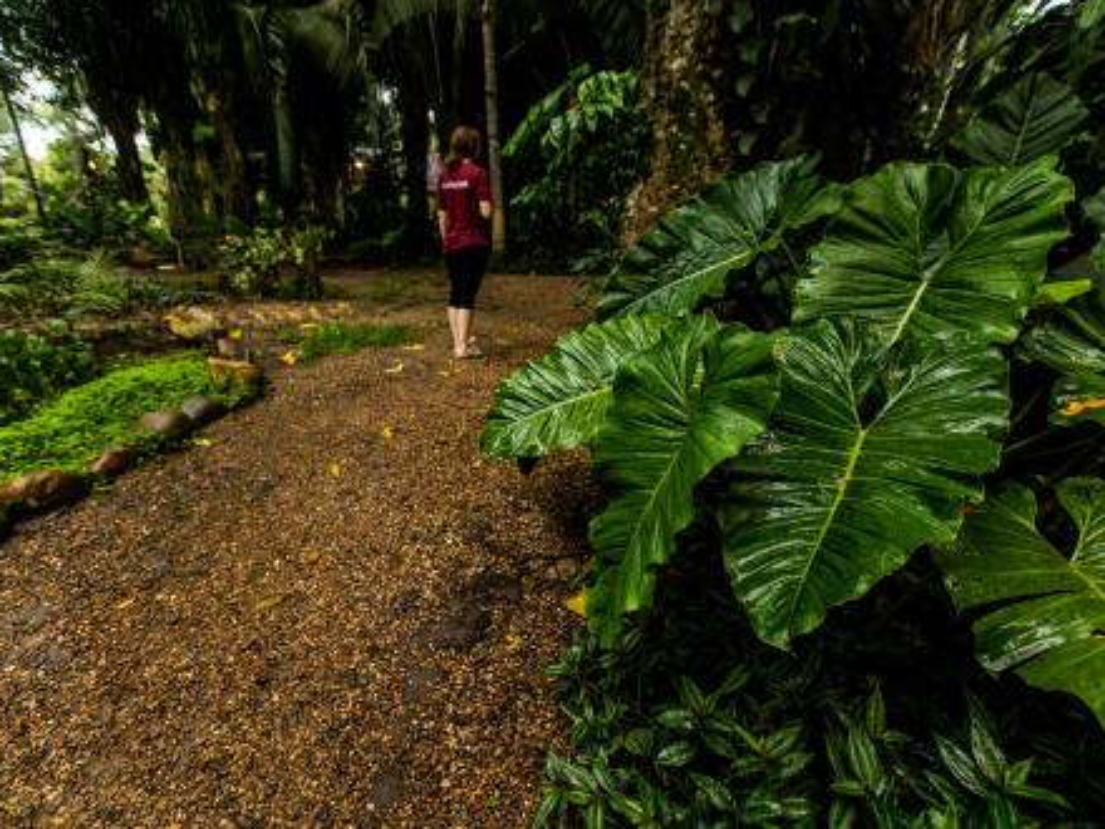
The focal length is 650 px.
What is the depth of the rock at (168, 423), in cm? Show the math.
Endpoints: (140, 428), (189, 421)
Physical size ≈ 23.9 cm
Size in pixels = √((189 - 140)² + (428 - 421)²) = 49 px
Depth = focal length × physical size / size in pixels = 650 × 23.9 / 49 = 317.0 cm
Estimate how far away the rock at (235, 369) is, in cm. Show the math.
Endpoints: (208, 367), (262, 373)
Physical size ≈ 31.1 cm
Size in pixels = √((262 - 208)² + (373 - 367)²) = 54 px
Depth = focal length × physical size / size in pixels = 650 × 31.1 / 54 = 374.4 cm
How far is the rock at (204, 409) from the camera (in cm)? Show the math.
Endpoints: (184, 416), (222, 401)
Physical size ≈ 21.0 cm
Size in pixels = √((222 - 184)² + (416 - 401)²) = 41 px
Depth = focal length × physical size / size in pixels = 650 × 21.0 / 41 = 332.9 cm
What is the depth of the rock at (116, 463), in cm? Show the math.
Endpoints: (92, 473), (135, 451)
Physical size ≈ 21.3 cm
Size in pixels = √((135 - 92)² + (473 - 451)²) = 48 px
Depth = focal length × physical size / size in pixels = 650 × 21.3 / 48 = 288.4 cm
